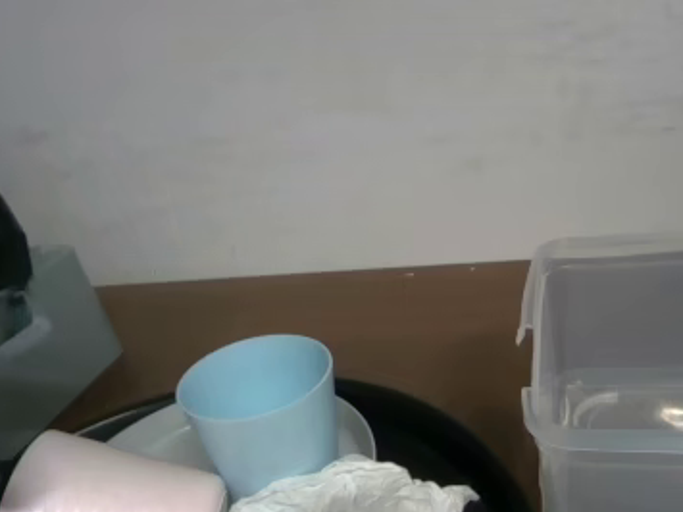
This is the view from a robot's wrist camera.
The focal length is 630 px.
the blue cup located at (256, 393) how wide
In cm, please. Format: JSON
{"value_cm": 6.9}
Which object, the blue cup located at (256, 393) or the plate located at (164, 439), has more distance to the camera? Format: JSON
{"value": "plate"}
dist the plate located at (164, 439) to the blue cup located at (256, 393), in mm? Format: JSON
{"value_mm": 105}
